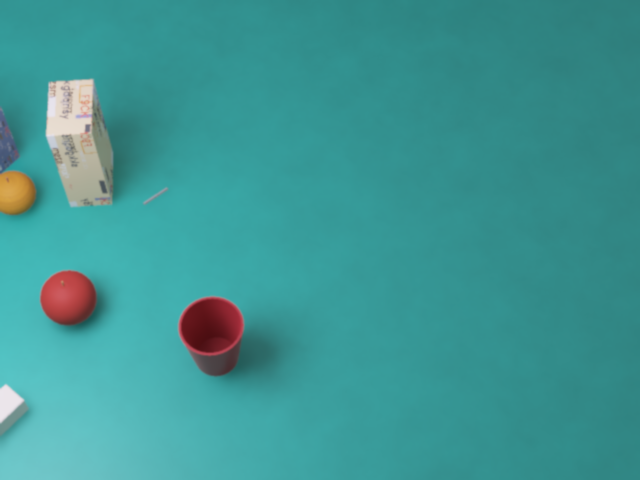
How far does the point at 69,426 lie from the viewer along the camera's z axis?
4.925 ft

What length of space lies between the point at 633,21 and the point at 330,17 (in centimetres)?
46.6

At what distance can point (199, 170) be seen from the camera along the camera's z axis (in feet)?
5.57

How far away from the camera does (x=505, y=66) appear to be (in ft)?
5.88

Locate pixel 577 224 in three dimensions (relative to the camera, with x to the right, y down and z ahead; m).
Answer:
(0.356, -0.021, 1.650)

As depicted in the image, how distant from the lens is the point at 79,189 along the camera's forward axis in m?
1.63

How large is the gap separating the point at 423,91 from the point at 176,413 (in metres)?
0.61

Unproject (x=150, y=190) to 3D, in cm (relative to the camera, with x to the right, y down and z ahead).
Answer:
(-23.9, -7.0, 168.1)

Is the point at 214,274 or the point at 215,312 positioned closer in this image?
the point at 215,312

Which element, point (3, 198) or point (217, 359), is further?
point (3, 198)

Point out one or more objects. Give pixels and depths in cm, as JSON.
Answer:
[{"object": "cup", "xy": [212, 334], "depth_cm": 155.2}]

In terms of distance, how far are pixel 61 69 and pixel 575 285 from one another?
0.82 m

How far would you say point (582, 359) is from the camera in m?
1.54

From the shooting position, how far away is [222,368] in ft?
4.95

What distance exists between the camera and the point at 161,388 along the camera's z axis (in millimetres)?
1527

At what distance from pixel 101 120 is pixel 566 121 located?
0.67 meters

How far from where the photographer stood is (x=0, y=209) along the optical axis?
1.63 meters

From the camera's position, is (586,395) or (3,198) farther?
(3,198)
